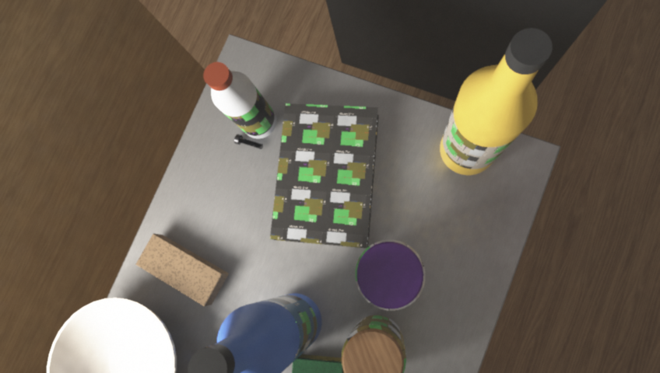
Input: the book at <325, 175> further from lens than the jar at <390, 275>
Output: Yes
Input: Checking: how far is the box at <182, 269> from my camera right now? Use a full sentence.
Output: Relative to the camera, the box at <182, 269> sits at a depth of 63.4 cm.
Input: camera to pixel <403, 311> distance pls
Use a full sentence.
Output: The camera sees pixel <403, 311> at a depth of 61.1 cm.
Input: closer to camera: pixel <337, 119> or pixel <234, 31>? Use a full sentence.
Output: Comparing pixel <337, 119> and pixel <234, 31>, the smaller distance from the camera belongs to pixel <337, 119>.
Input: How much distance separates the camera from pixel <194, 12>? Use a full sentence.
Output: The camera is separated from pixel <194, 12> by 153.4 cm.
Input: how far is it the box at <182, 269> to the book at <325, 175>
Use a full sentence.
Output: The box at <182, 269> and the book at <325, 175> sit about 23.7 cm from each other.
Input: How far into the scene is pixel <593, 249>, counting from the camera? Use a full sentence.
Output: From the lens, pixel <593, 249> is about 123.8 cm away.
